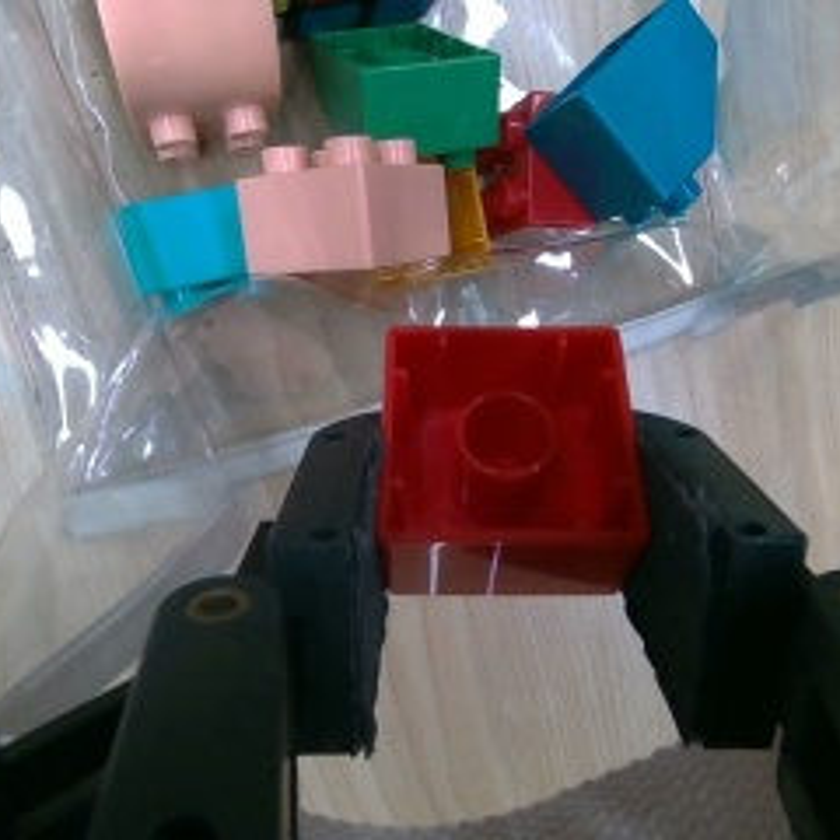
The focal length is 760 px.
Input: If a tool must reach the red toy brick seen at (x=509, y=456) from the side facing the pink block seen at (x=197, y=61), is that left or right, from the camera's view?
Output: left
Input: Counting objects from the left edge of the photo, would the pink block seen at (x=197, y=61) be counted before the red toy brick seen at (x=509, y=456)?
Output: yes
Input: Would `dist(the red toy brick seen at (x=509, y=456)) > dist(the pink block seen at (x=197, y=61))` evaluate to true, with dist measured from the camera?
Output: no
